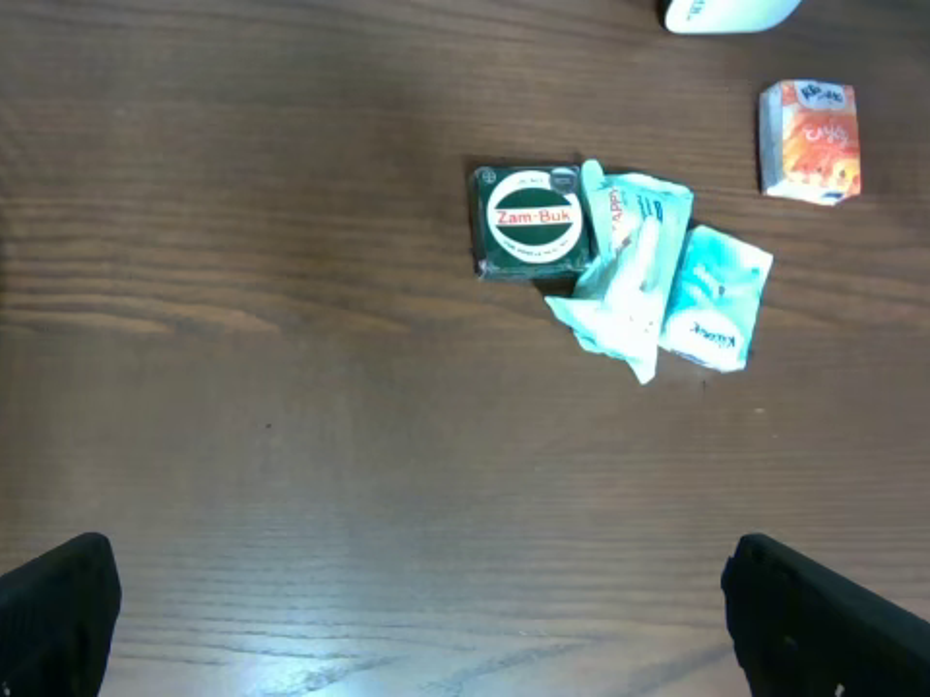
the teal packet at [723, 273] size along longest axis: 7.7 centimeters
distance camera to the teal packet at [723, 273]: 36.3 centimeters
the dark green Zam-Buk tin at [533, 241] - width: 6.3 centimeters
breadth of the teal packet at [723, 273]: 5.0 centimeters
